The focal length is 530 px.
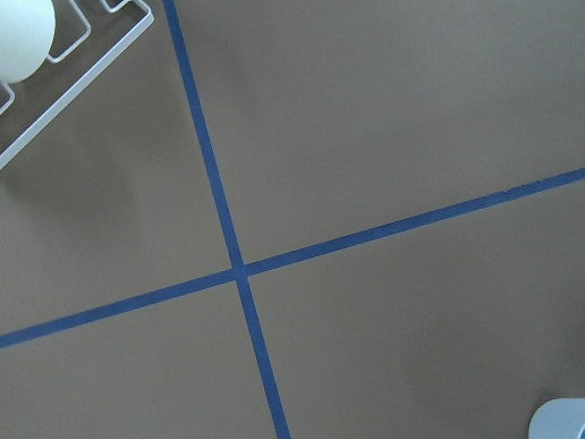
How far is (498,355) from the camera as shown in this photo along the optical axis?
42.9cm

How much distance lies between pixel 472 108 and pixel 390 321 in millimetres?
199

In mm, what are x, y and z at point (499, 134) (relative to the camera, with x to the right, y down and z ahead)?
(179, -74, 462)

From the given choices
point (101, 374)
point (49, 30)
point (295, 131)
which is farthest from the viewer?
point (295, 131)

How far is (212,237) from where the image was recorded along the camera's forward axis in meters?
0.43

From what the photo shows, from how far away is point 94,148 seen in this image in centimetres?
44.3

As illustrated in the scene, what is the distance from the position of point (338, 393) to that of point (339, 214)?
5.59 inches

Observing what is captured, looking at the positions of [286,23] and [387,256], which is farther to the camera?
[286,23]

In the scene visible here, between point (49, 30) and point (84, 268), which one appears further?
point (84, 268)

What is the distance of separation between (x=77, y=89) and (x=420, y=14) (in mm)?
312

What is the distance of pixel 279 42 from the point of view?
0.47 m

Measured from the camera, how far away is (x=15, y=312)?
41.7 centimetres

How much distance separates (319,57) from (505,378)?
12.15 inches

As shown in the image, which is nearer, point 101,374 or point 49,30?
point 49,30

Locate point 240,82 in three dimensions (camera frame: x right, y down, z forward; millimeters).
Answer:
(-45, -121, 460)

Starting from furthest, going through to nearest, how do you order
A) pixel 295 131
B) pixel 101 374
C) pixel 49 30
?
pixel 295 131
pixel 101 374
pixel 49 30

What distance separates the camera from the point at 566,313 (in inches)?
17.23

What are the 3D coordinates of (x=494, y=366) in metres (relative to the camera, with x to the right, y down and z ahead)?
(0.160, 0.117, 0.428)

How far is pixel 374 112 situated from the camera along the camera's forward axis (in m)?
0.46

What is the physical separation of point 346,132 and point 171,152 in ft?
0.50

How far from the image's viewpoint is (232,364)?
16.47 inches

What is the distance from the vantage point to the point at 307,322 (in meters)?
0.43

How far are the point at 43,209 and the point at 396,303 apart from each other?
0.987ft
